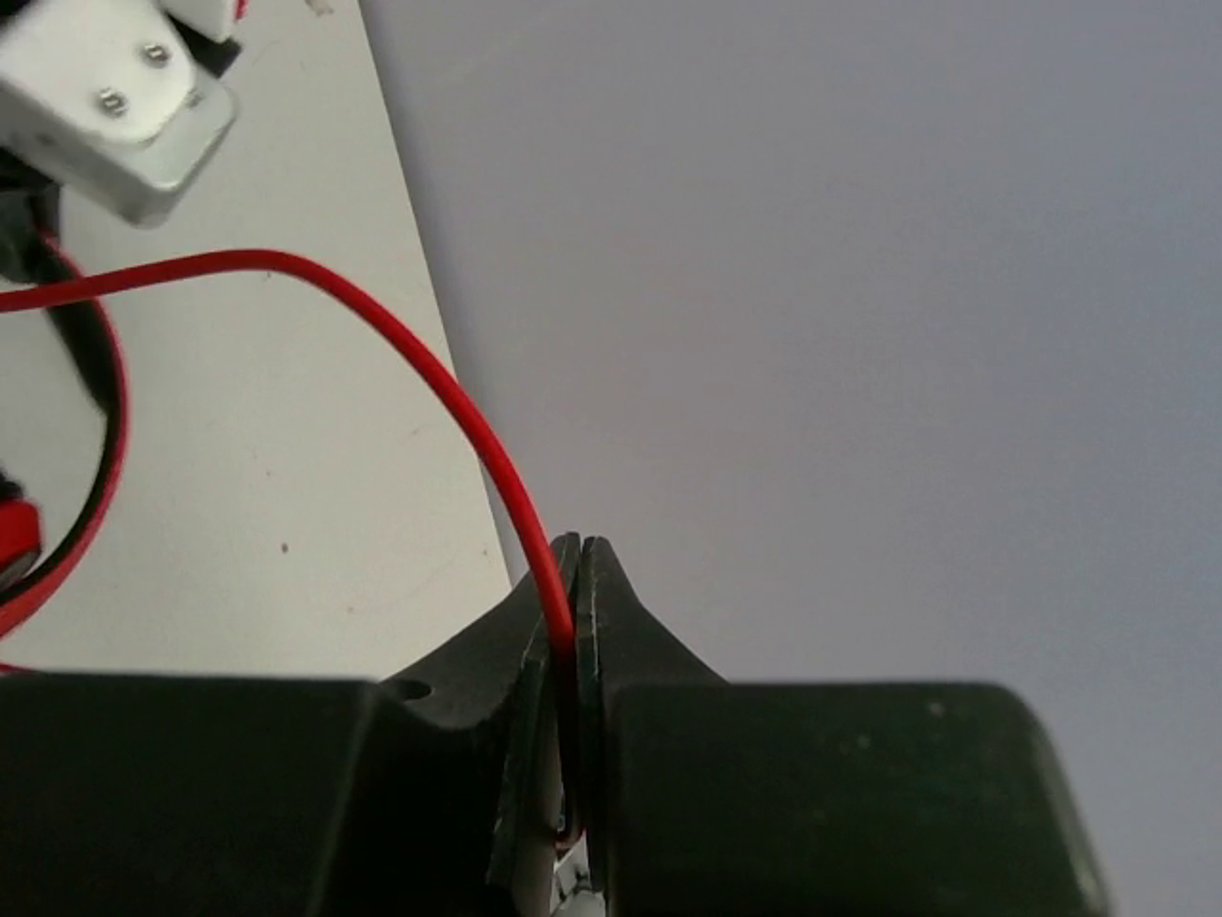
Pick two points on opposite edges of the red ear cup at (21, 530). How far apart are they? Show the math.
Real size ≈ 2.8 cm
Opposite edges: (21, 499), (21, 577)
Apparent size = 577 − 499 = 78 px
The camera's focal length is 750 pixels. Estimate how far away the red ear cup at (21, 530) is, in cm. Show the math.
Distance = focal length × real size ÷ apparent size = 750 × 2.8 ÷ 78 = 26.9 cm
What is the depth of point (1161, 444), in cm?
44.2
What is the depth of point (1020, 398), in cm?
47.7
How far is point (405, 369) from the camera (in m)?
0.664
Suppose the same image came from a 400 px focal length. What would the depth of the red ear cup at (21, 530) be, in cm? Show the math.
Distance = focal length × real size ÷ apparent size = 400 × 2.8 ÷ 78 = 14.4 cm
